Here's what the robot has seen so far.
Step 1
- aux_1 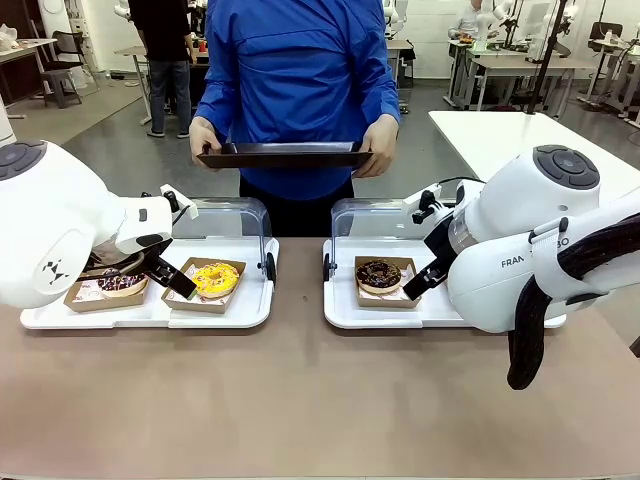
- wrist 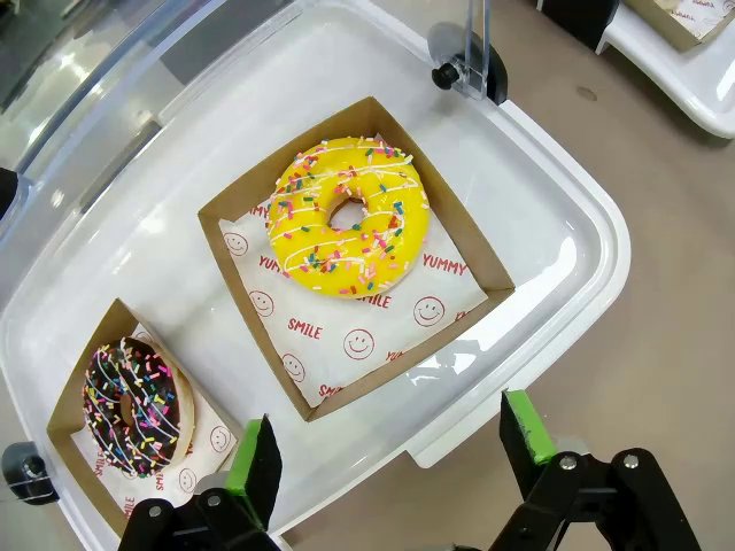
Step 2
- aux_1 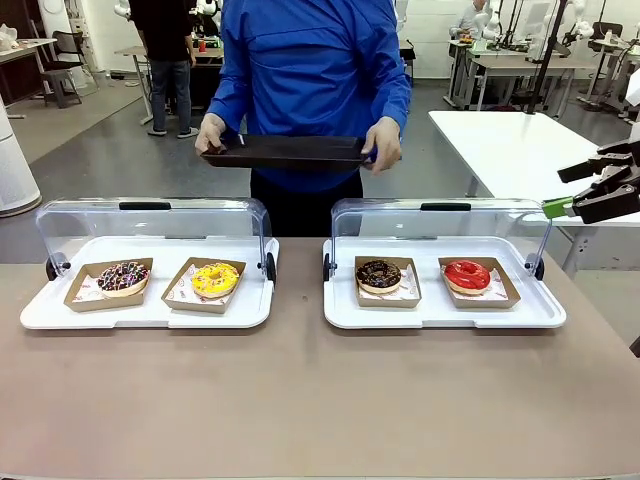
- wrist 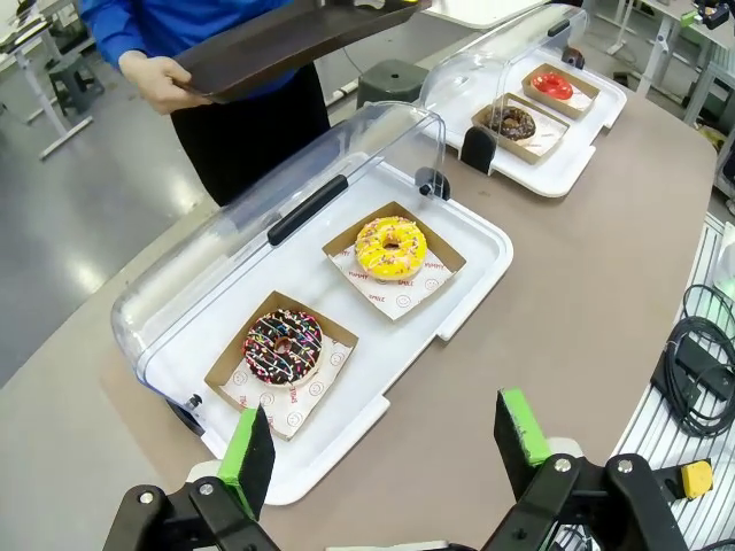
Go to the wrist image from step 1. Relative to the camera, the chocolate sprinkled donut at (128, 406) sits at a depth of 23.3 cm.
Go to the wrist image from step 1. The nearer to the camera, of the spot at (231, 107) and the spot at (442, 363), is the spot at (442, 363).
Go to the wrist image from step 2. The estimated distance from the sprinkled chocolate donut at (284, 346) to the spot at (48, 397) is 131.9 cm.
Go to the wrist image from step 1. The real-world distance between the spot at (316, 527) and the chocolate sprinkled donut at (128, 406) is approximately 14.6 cm.
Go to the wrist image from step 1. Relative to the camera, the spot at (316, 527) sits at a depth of 23.5 cm.
